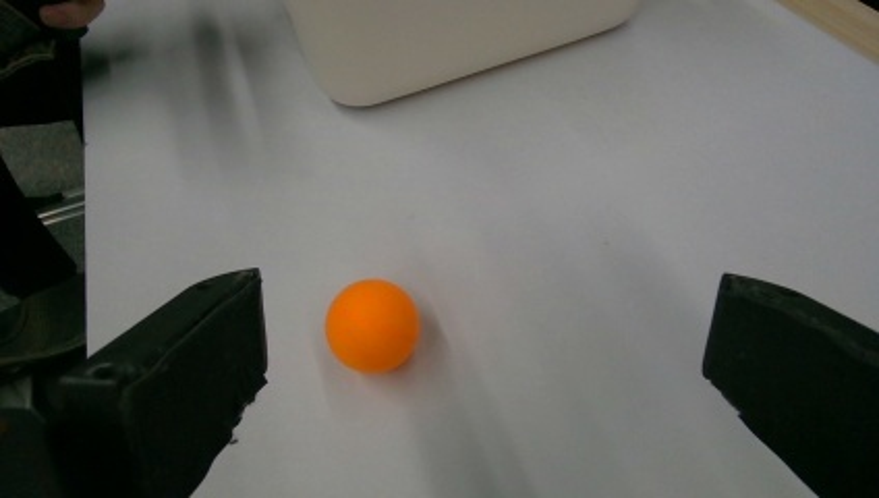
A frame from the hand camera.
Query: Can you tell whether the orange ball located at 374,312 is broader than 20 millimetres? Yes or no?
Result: Yes
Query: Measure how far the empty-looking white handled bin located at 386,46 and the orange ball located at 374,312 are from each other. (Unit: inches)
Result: About 6.3 inches.
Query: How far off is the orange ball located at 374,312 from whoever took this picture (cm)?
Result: Estimated at 18.4 centimetres.
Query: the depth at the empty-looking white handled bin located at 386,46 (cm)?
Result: The camera is 25.7 centimetres from the empty-looking white handled bin located at 386,46.
